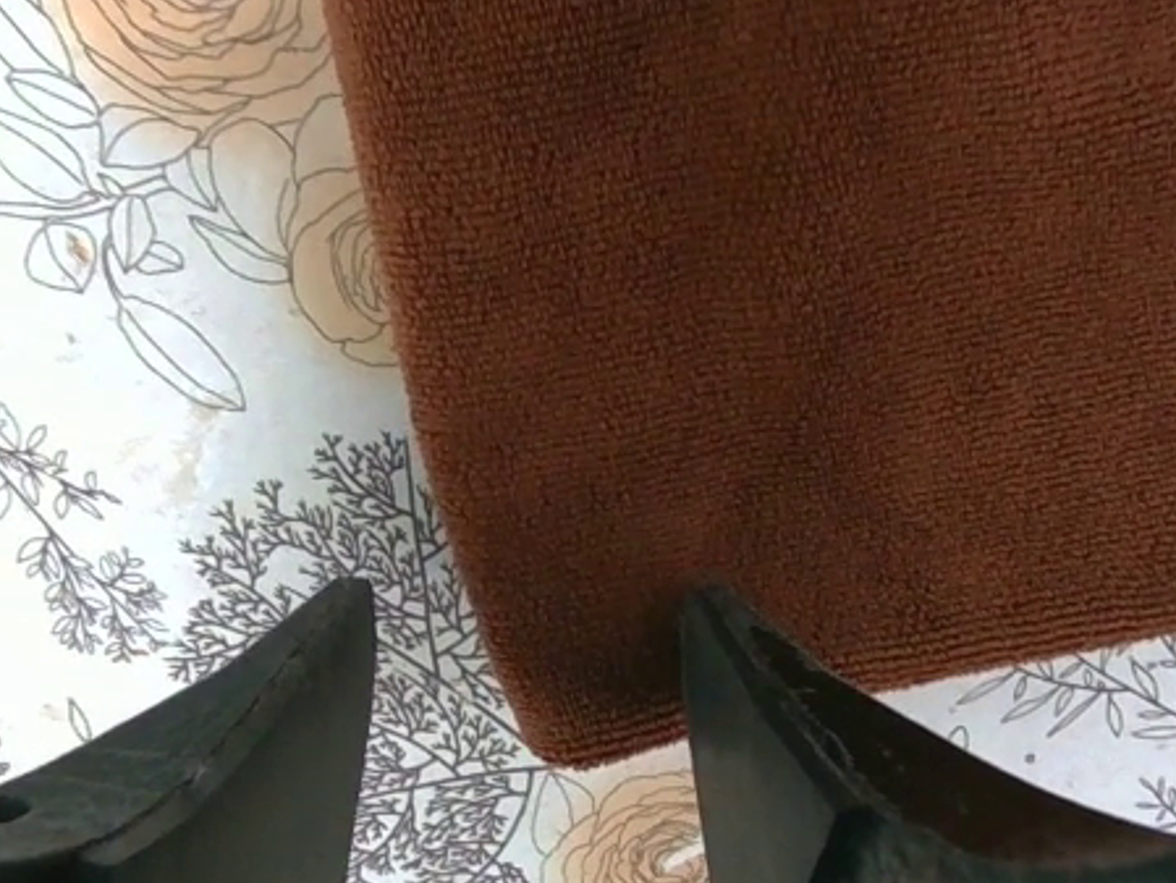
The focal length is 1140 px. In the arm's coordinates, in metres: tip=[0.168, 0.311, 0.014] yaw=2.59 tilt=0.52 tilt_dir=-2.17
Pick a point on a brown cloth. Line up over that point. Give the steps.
Brown cloth: at (1004, 184)
Going straight down, the gripper lands at: (525, 599)
Error right in the picture ≈ 0.057 m
Error up in the picture ≈ 0.053 m
Picture right, in the arm's axes = (cos(yaw), sin(yaw)) = (cos(2.59), sin(2.59)) = (-0.852, 0.524)
Picture up, in the arm's axes = (-sin(yaw), cos(yaw)) = (-0.524, -0.852)
Move = error right · picture right + error up · picture up = 0.057 · (-0.852, 0.524) + 0.053 · (-0.524, -0.852) = (-0.076, -0.015) m
New position = tip + move = (0.168, 0.311) + (-0.076, -0.015) = (0.092, 0.296) m
Length of the move = √((-0.076)² + (-0.015)²) = 0.077 m
Lined up already (within 0.02 m)? 0.077 ≥ 0.02, so no
